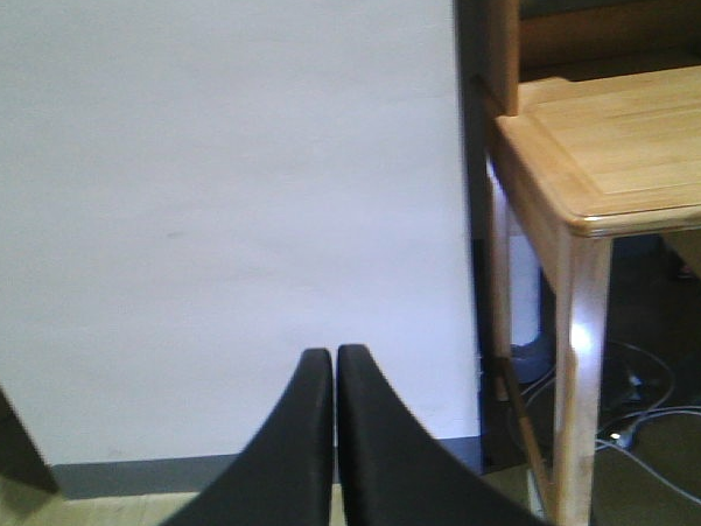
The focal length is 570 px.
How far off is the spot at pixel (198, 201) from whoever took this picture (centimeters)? 86.5
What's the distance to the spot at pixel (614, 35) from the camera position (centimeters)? 93.9
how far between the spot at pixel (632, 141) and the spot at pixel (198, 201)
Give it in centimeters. 58.4
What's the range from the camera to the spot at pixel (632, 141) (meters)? 0.667
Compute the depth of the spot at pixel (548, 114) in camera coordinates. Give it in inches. 30.5
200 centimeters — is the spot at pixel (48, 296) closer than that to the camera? Yes
